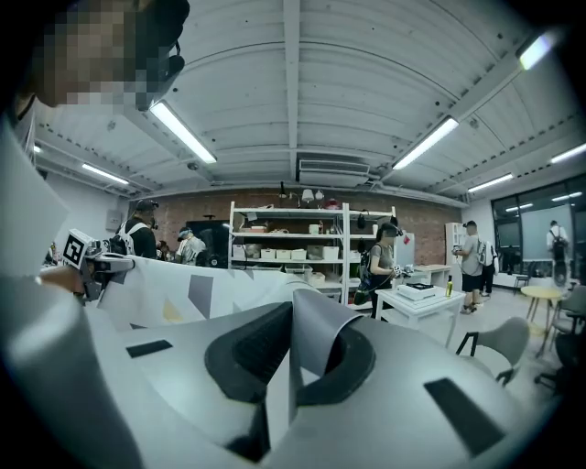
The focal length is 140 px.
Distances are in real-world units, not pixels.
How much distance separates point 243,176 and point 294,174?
4.112 ft

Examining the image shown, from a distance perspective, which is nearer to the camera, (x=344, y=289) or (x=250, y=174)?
(x=344, y=289)

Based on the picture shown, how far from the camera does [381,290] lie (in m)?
1.310

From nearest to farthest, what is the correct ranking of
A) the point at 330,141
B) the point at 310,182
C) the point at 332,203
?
1. the point at 330,141
2. the point at 332,203
3. the point at 310,182

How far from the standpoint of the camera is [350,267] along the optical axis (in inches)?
94.27

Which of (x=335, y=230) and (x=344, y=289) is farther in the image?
(x=335, y=230)

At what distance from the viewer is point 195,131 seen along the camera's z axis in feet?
5.004

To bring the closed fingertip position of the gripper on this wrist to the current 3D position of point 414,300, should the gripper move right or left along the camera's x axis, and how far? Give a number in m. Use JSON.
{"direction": "right", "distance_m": 1.037}

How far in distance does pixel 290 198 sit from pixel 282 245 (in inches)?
38.01

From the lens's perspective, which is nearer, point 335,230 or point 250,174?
point 335,230

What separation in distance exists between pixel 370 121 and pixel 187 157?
3.043m

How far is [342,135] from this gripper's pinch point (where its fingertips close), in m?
2.364

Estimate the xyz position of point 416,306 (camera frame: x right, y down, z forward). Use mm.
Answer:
(971, 585, 829)

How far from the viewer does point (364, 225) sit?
2229 mm

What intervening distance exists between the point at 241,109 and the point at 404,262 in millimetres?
3539

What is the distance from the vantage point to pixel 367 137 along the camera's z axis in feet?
5.719

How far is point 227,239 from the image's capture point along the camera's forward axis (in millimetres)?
2462

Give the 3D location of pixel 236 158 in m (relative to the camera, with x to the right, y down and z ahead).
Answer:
(-1.112, -1.429, 2.379)

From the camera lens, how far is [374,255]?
145.9 centimetres

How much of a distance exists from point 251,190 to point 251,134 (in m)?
1.350

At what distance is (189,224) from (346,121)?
131.74 inches

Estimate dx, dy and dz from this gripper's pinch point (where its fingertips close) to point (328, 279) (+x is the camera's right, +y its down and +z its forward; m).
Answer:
(0.631, 0.813, 2.384)

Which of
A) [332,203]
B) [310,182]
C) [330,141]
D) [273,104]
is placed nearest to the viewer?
[273,104]

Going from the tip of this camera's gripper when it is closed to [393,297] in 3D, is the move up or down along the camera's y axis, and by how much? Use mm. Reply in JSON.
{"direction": "down", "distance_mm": 546}

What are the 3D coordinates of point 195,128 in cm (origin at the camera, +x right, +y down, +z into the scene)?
(-143.2, -151.2, 147.3)

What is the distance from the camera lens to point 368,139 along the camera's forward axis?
177.5 cm

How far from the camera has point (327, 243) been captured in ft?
9.270
